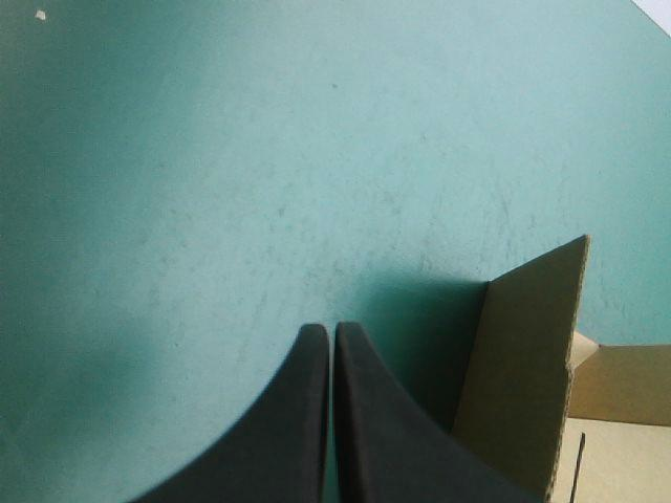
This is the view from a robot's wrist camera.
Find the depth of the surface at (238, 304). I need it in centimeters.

That's 25.4 centimeters.

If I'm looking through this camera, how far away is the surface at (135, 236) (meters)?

Roughly 0.237 meters from the viewpoint.

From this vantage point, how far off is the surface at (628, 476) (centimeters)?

36.0 centimeters or so.

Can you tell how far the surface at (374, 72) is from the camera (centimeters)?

The camera is 32.2 centimeters from the surface at (374, 72).

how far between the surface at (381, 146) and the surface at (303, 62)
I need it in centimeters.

That's roughly 6.7 centimeters.

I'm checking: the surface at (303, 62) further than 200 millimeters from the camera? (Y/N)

Y.

